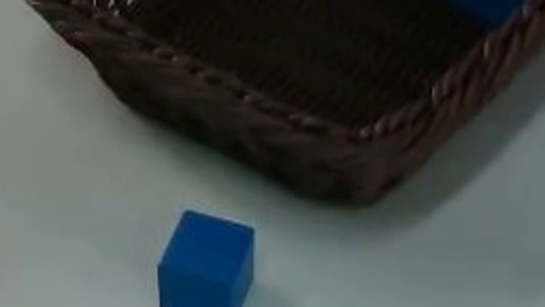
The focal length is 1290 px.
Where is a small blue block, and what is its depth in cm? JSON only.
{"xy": [207, 259], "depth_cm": 46.4}
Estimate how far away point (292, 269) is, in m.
0.497
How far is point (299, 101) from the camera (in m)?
0.544
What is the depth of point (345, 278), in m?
0.494
